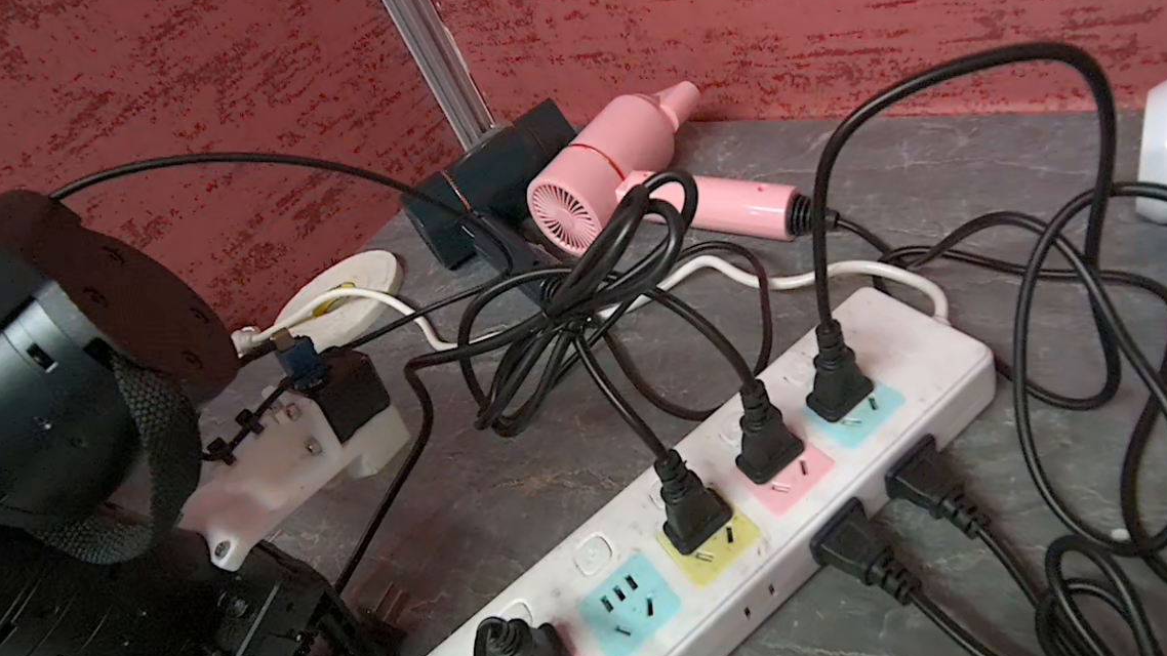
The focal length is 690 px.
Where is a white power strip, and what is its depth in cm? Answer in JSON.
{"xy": [654, 612], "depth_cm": 27.3}
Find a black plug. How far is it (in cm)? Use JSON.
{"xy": [770, 445], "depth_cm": 29.2}
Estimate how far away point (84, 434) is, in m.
0.184
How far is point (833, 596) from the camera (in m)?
0.285
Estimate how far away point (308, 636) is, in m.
0.286
